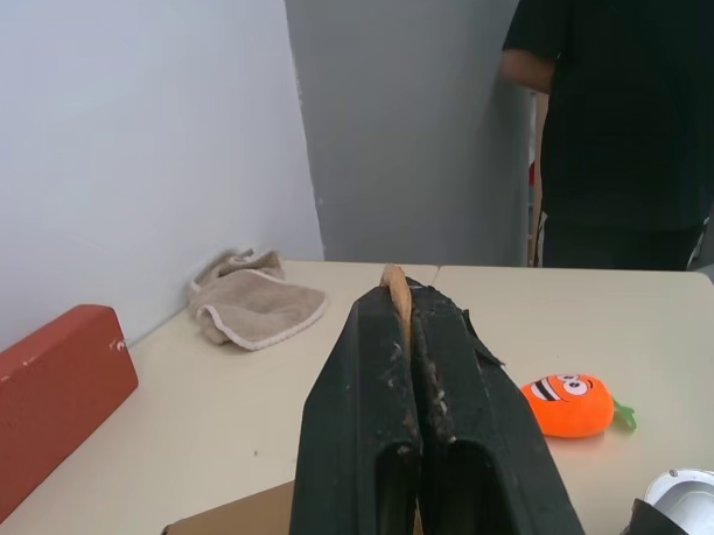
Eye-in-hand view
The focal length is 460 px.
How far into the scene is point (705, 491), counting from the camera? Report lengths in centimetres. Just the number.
24.9
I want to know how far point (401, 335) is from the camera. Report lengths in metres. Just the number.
0.072
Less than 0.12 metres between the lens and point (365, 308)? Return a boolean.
True
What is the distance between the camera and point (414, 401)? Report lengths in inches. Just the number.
2.4
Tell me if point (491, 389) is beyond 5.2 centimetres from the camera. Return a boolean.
True
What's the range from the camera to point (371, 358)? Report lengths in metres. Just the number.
0.067
